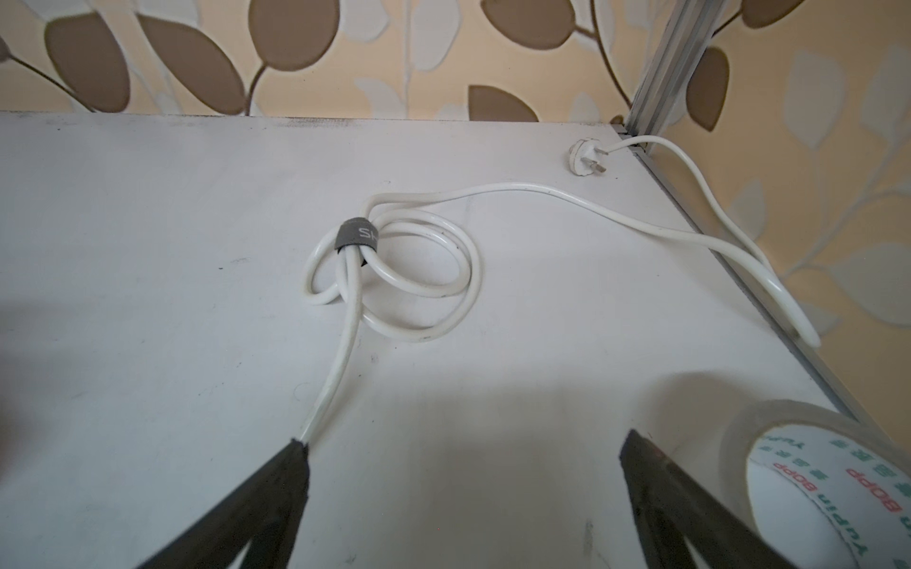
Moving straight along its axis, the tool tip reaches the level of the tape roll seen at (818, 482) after 31 mm.
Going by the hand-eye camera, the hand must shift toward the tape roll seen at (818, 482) down.
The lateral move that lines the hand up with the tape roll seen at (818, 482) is 163 mm right.
